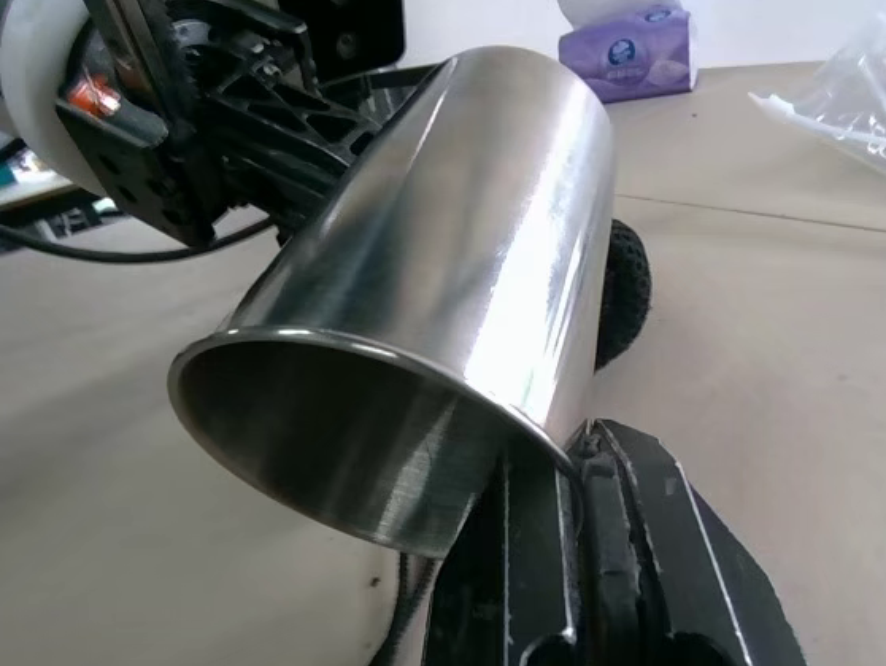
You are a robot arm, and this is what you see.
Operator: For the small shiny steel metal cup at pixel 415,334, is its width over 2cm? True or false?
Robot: True
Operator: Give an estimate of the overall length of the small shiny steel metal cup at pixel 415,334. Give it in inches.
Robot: 3.6
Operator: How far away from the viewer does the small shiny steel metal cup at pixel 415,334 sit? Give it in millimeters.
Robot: 71
